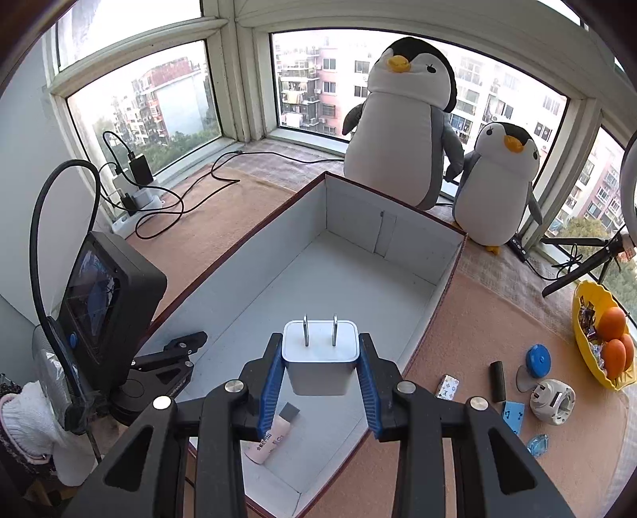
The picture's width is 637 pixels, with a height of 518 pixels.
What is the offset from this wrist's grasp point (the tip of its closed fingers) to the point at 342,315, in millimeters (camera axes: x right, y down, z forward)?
(25, 10, 159)

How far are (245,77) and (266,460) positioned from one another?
73.3 cm

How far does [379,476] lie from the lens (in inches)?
7.14

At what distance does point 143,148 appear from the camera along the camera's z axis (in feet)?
1.325

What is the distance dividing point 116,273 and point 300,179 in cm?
42.1

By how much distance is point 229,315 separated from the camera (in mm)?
270

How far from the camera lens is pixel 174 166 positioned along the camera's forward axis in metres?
0.487

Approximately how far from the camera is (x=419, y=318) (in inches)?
11.15

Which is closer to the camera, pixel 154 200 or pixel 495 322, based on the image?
pixel 495 322

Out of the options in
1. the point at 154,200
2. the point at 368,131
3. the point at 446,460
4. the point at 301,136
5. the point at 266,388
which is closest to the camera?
the point at 266,388

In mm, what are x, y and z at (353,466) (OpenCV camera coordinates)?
(34, 190, 190)

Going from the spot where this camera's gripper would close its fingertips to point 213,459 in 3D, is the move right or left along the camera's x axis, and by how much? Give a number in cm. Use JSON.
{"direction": "left", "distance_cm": 2.7}

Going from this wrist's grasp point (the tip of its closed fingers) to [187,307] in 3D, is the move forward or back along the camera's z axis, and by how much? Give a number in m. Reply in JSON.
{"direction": "forward", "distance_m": 0.073}

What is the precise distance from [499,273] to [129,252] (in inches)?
18.32

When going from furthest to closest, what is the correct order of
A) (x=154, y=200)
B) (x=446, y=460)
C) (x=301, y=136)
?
(x=301, y=136)
(x=154, y=200)
(x=446, y=460)

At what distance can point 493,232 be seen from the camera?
0.321m

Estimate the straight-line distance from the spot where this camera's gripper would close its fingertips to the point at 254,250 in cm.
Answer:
15.4

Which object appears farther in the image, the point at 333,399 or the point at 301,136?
the point at 301,136

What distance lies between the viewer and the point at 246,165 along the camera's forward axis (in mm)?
511

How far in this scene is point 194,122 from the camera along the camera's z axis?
1.571 ft

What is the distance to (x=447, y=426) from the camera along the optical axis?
0.060 m

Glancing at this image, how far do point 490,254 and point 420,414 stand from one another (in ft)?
1.318

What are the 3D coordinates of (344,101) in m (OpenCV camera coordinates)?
(0.055, -0.392, 0.449)

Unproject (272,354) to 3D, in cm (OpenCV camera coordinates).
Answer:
(-2.0, 3.3, 9.8)

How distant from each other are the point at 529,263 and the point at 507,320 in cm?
16.1

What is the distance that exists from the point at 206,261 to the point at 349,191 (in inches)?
9.03
